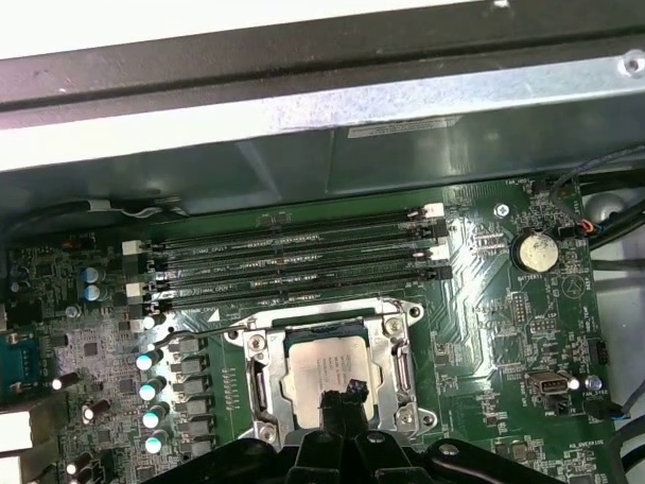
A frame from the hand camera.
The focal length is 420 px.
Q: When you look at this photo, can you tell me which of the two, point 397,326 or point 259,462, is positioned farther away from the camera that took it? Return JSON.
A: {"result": "point 397,326"}
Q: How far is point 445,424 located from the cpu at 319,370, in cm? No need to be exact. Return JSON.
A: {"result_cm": 7}
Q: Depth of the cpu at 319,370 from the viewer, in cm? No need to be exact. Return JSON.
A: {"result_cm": 21}
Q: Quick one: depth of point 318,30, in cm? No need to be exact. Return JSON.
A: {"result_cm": 7}
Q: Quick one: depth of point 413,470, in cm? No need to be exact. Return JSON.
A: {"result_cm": 9}
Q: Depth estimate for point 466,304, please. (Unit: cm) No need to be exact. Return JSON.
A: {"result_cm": 22}
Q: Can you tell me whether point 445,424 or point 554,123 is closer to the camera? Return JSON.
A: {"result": "point 554,123"}
